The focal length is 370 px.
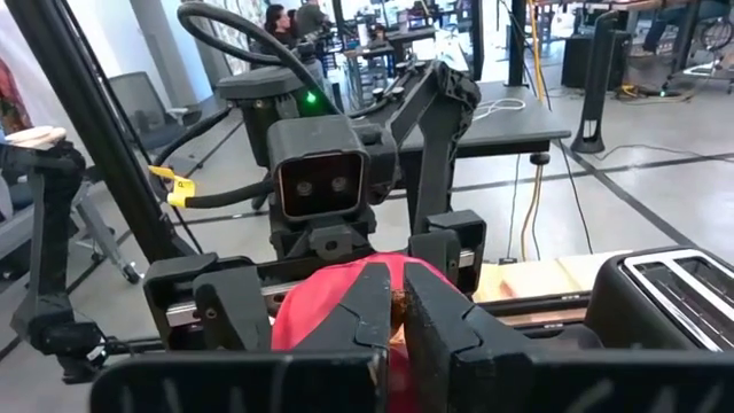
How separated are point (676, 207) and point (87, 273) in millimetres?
3591

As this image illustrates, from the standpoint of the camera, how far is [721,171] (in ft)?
7.697

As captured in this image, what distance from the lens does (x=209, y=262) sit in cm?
18.8

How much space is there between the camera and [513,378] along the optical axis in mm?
45

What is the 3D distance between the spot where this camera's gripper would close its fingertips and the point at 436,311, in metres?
0.035

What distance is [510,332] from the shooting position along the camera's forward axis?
6.5 cm

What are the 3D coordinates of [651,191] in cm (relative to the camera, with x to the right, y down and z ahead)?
(177.7, -11.7, 227.5)

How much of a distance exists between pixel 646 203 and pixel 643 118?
4.859 feet

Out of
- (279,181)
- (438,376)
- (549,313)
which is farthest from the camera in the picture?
(549,313)

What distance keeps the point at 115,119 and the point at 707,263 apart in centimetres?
65.0

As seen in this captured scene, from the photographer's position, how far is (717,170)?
236.5 centimetres

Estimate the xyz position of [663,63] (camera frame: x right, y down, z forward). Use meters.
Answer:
(2.800, -1.366, 3.446)

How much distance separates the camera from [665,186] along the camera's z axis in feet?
7.506

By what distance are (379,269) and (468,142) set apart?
0.866m

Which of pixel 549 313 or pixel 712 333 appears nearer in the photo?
pixel 712 333

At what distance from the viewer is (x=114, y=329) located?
1899 mm

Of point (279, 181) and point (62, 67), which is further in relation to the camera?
point (62, 67)

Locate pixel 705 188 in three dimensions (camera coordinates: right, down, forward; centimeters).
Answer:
(205.7, -12.8, 221.9)

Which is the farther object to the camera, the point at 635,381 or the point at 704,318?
the point at 704,318

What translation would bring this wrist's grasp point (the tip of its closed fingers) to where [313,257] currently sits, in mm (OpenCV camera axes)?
(-38, 8, 97)

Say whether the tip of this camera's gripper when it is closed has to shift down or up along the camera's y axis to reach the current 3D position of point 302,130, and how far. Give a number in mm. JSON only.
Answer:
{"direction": "up", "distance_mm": 62}

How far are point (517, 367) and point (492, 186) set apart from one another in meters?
2.677

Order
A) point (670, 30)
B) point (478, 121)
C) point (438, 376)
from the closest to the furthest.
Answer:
point (438, 376)
point (478, 121)
point (670, 30)

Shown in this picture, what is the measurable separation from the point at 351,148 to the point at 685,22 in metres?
4.240

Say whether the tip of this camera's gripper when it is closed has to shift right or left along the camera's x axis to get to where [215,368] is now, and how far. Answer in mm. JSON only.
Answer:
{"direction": "left", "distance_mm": 25}

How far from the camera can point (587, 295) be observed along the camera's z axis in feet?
1.953

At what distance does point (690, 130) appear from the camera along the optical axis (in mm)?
2873
